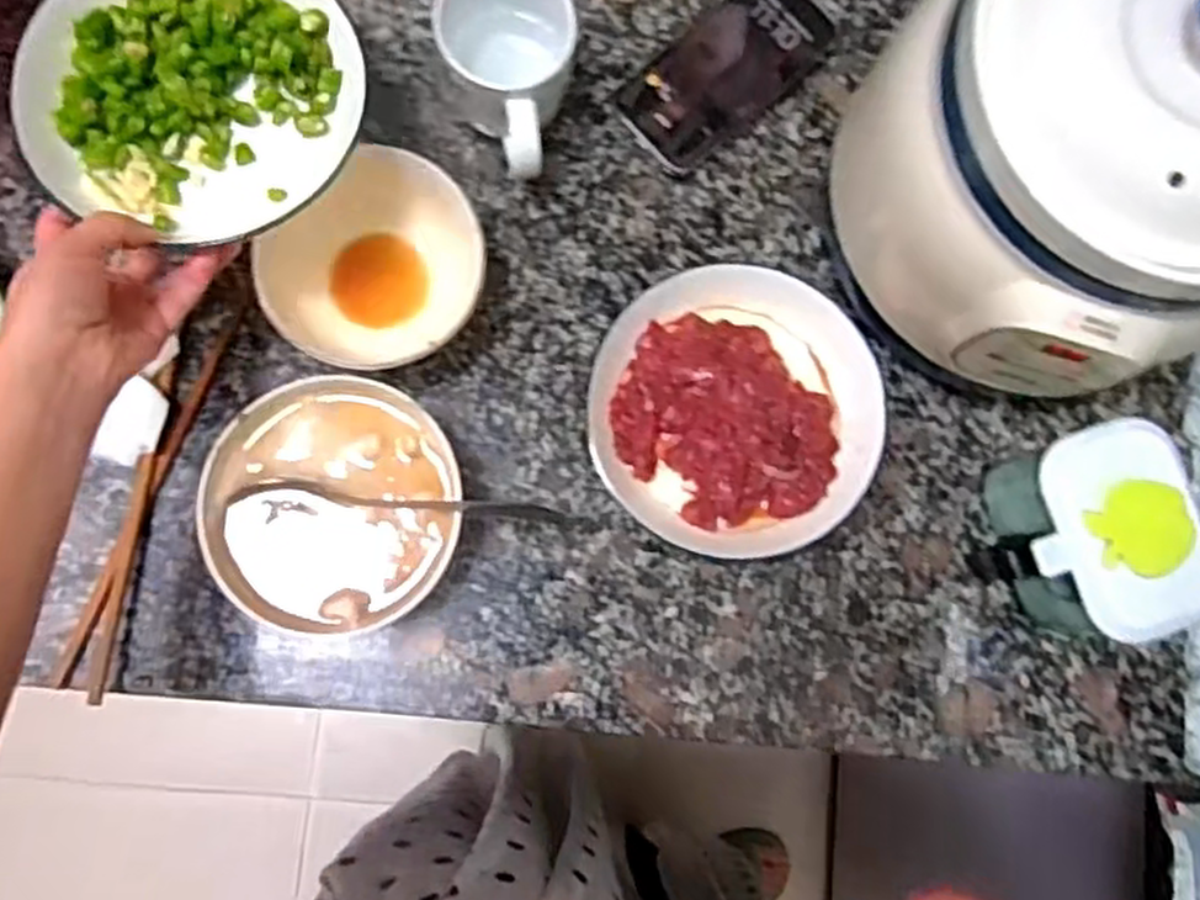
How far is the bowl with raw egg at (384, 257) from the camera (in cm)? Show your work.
Edges: (286, 340), (459, 185)
Physical size ≈ 13.6 cm
Size in the image = sqrt((459 - 286)^2 + (340 - 185)^2) = 232 px
Focal length ≈ 980 px
Distance from the camera = focal length * physical size / size in the image = 980 * 13.6 / 232 = 57.4 cm
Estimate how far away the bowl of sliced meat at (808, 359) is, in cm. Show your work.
Edges: (587, 415), (886, 415)
Physical size ≈ 18.2 cm
Size in the image = 886 - 587 = 299 px
Distance from the camera = focal length * physical size / size in the image = 980 * 18.2 / 299 = 59.7 cm
